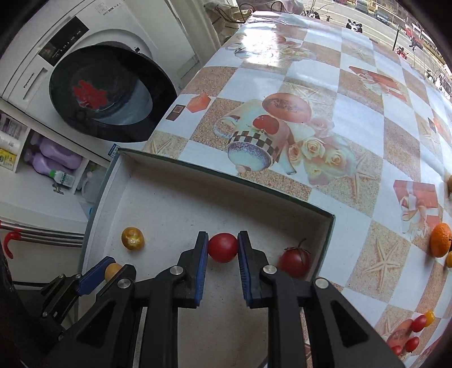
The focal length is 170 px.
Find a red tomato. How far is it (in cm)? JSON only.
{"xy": [222, 247], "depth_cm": 10.9}
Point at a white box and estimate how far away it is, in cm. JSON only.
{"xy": [325, 243], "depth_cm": 9.1}
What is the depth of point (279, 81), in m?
0.168
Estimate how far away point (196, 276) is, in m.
0.076
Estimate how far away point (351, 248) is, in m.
0.110
